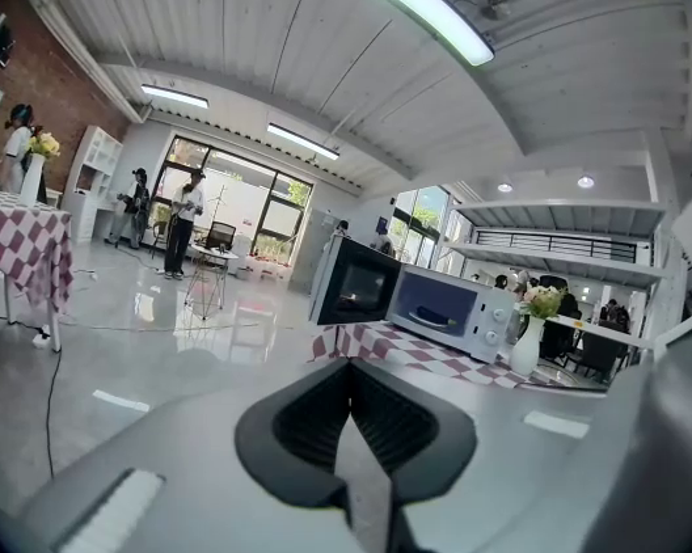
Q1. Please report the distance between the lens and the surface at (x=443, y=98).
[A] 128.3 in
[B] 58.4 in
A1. [B] 58.4 in

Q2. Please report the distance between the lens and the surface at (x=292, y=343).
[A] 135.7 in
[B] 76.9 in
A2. [B] 76.9 in

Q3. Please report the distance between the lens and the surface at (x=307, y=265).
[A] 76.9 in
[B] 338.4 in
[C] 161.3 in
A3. [C] 161.3 in

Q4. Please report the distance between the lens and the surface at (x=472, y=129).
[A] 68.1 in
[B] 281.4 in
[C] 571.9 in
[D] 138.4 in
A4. [A] 68.1 in

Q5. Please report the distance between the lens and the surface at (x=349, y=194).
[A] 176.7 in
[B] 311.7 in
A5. [A] 176.7 in

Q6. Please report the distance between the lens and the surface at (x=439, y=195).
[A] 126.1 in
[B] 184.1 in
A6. [B] 184.1 in

